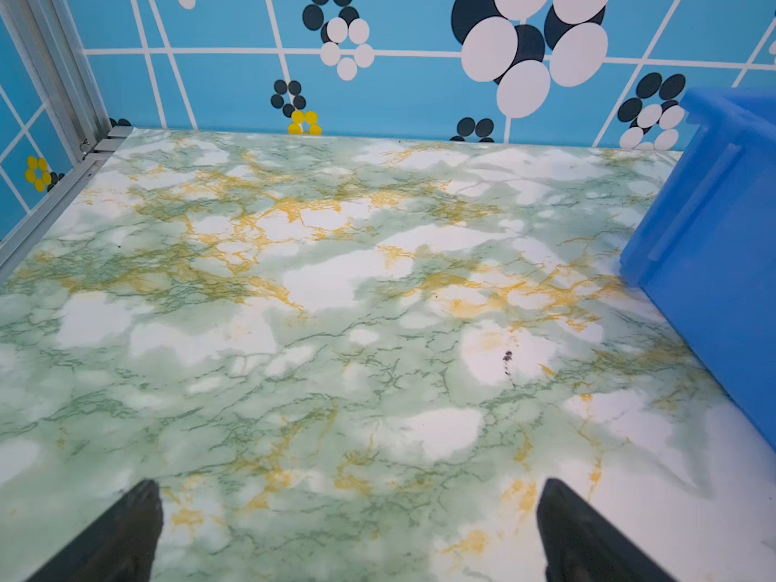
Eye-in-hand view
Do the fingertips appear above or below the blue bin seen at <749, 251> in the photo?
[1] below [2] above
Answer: 1
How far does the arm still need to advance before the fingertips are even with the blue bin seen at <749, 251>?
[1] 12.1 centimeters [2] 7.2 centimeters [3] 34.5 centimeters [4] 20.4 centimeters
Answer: 1
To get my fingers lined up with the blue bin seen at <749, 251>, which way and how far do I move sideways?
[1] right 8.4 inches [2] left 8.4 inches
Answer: 1
